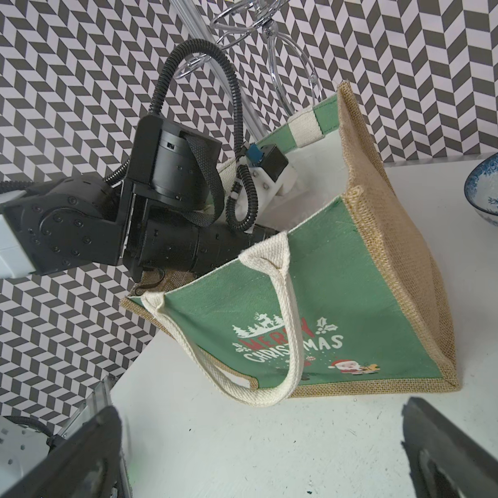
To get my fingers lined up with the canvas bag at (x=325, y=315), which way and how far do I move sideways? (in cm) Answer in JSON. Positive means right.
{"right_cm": 6.5}
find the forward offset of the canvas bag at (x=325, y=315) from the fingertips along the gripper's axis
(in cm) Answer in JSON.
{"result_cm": 12.3}
